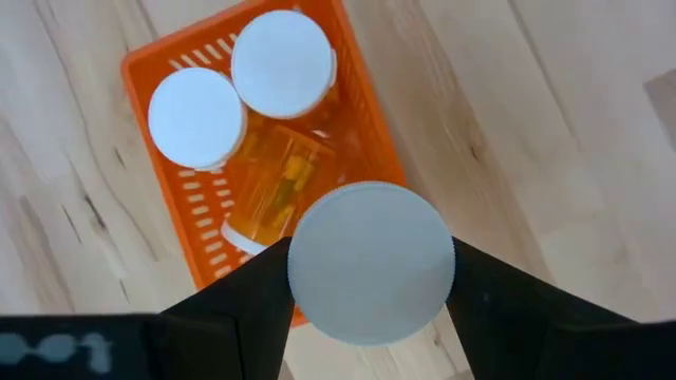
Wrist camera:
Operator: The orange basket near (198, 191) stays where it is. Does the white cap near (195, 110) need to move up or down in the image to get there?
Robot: Down.
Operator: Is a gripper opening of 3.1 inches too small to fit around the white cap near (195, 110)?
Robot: No.
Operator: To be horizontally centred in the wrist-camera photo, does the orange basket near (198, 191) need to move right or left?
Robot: Right.
